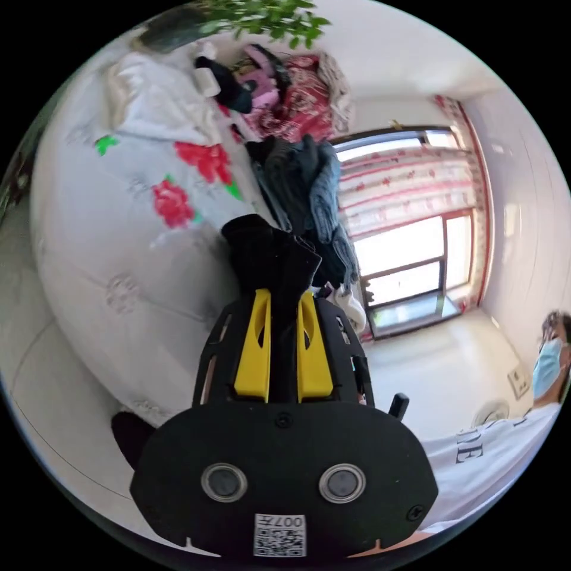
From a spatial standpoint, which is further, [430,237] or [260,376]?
[430,237]

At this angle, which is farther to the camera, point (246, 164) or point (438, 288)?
point (438, 288)

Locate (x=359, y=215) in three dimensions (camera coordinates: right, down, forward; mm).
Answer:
(773, -817, 1631)

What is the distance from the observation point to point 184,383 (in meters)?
0.139

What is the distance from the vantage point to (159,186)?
0.153 metres

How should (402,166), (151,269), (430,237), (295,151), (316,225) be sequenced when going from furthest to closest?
(430,237) → (402,166) → (316,225) → (295,151) → (151,269)

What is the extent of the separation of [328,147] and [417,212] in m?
1.611

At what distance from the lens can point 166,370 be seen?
12.6cm

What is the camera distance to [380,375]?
1959 millimetres

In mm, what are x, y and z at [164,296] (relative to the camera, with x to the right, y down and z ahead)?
(-132, 7, 149)

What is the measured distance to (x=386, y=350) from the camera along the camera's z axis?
224.8 centimetres

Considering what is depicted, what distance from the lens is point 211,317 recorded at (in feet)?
0.686

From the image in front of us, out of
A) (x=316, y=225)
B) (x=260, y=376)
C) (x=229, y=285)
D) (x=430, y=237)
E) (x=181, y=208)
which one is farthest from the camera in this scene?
(x=430, y=237)

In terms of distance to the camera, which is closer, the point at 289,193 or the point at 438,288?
the point at 289,193

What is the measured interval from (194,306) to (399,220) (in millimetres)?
2058

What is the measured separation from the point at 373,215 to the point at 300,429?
198.9 cm

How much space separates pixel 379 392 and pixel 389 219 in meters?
2.130

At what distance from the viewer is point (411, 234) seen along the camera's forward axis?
5.894 feet

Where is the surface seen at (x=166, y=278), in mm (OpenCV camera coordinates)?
(-135, -13, 155)

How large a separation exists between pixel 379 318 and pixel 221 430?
309.2cm

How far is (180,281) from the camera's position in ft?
0.570

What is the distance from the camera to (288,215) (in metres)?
0.620

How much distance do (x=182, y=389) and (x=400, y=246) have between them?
2.570 m
